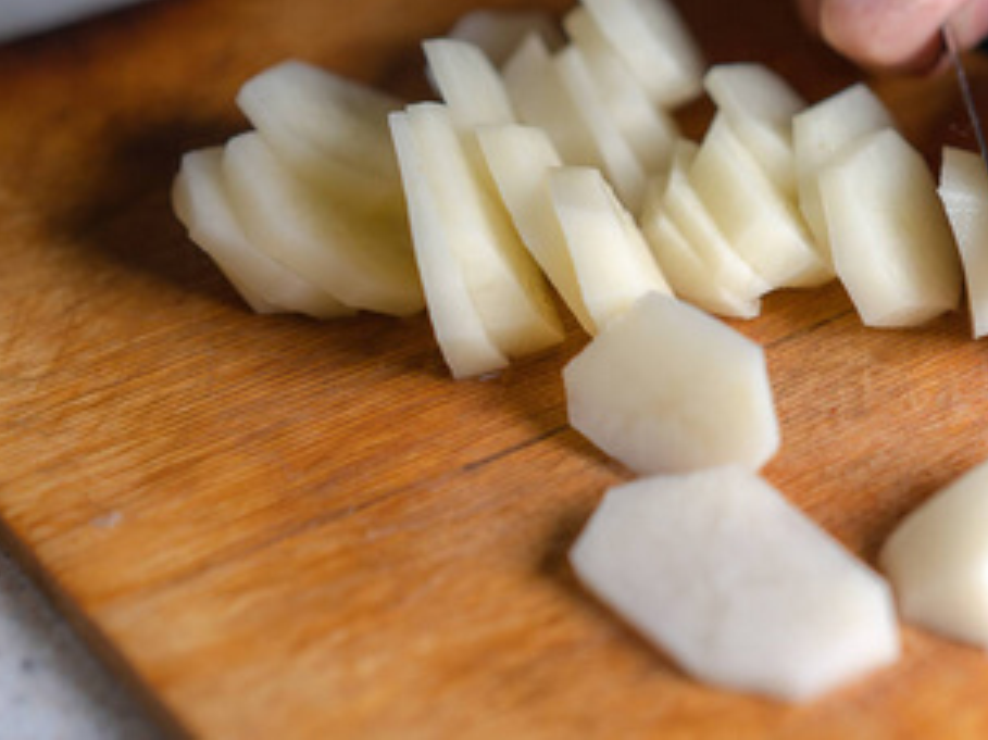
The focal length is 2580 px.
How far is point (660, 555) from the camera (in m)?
0.364
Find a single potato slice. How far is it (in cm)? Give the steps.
Location: (738, 585)
Edges: (591, 516), (898, 656)
Size in the image = √((898 − 591)² + (656 − 516)²) = 337 px
Real size ≈ 4.7 cm
Depth = focal length × real size / size in the image = 2580 × 4.7 / 337 = 36.0 cm
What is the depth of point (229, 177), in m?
0.425
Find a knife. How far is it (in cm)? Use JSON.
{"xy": [986, 161], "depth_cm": 42.1}
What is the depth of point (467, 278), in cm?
40.6
